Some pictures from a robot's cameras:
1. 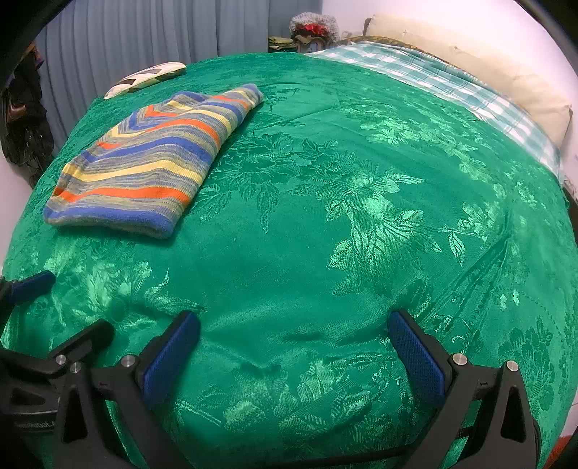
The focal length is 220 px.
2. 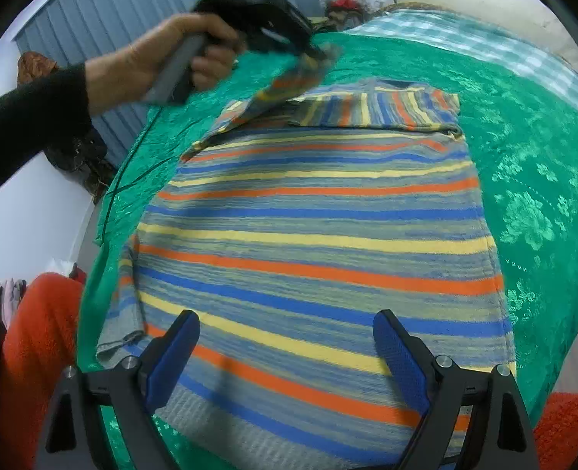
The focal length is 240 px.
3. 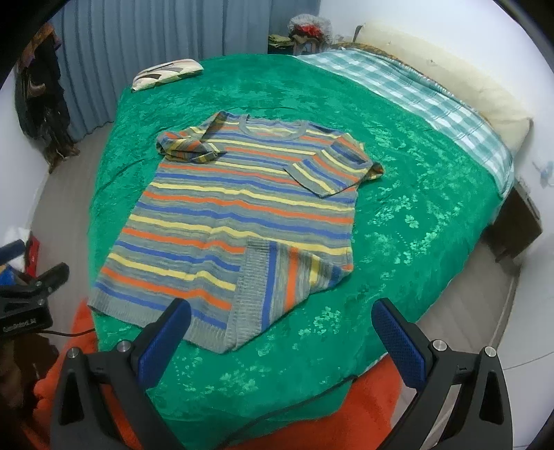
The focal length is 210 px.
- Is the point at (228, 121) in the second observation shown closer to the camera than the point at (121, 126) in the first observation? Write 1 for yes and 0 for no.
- 0
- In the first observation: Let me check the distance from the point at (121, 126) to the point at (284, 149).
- 23.7 cm
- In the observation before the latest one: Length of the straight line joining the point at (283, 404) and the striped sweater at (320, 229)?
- 12.3 cm
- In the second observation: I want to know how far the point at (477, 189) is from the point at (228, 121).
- 36.1 cm
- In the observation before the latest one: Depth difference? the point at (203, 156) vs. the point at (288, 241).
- 14.3 cm
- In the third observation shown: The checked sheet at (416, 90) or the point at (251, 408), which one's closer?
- The point at (251, 408)
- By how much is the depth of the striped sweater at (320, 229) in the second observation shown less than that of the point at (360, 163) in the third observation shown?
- 20.3 cm
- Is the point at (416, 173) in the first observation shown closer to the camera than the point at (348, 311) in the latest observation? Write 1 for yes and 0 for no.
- 1
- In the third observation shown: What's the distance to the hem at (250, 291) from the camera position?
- 23.8 cm
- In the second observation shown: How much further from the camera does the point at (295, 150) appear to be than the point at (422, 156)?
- 6.9 cm
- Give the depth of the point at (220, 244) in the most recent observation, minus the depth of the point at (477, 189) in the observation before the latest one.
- 13.5 cm
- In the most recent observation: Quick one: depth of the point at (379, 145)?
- 47.5 cm
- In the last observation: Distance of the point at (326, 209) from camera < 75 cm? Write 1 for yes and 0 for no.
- 1
